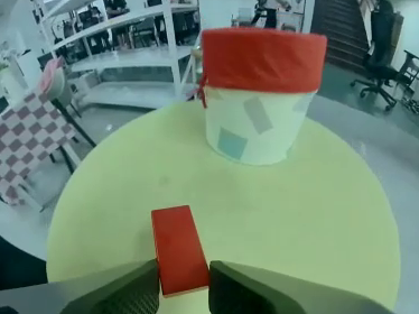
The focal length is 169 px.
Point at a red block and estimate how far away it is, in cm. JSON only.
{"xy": [182, 249], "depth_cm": 12.0}
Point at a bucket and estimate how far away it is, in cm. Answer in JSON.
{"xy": [264, 89], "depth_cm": 16.8}
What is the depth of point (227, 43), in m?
0.153
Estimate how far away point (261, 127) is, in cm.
20.8
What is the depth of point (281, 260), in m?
0.162
